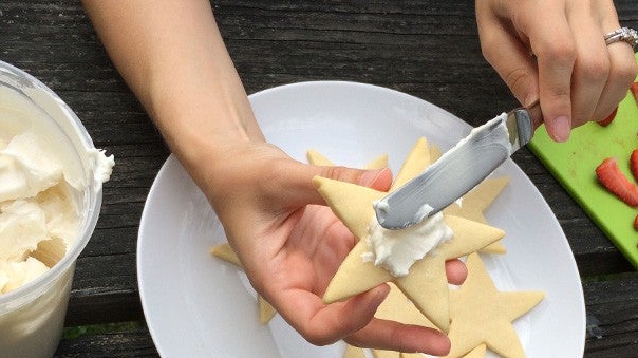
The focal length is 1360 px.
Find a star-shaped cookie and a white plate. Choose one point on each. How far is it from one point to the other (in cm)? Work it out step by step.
Star-shaped cookie: at (419, 274), depth ~ 68.5 cm
White plate: at (261, 352), depth ~ 79.5 cm
Offset across the image ~ 9.8 cm
Depth offset = 79.5 - 68.5 = 11.0 cm
Straight-line distance = sqrt(offset across the image**2 + depth offset**2) = sqrt(9.8**2 + 11.0**2) = 14.7 cm
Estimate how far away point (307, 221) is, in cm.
77.2
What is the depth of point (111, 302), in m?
0.807
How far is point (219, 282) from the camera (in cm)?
79.9
